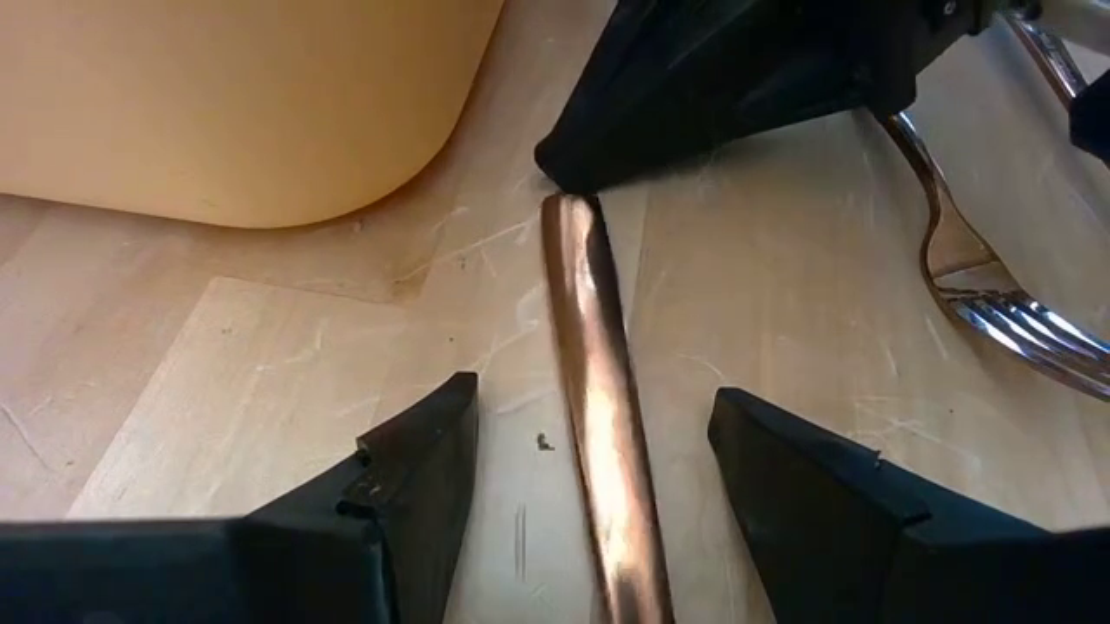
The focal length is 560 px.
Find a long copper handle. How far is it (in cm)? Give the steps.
Pixel: (599, 383)
Edges: (572, 416), (638, 404)
Apparent size = √((638 − 572)² + (416 − 404)²) = 67 px
True size ≈ 1.1 cm
Depth = focal length × true size ÷ apparent size = 560 × 1.1 ÷ 67 = 9.2 cm
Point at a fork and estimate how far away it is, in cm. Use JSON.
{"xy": [977, 292], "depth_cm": 11.2}
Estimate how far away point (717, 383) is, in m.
0.105
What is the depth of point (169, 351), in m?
0.092
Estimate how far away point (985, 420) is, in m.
0.098
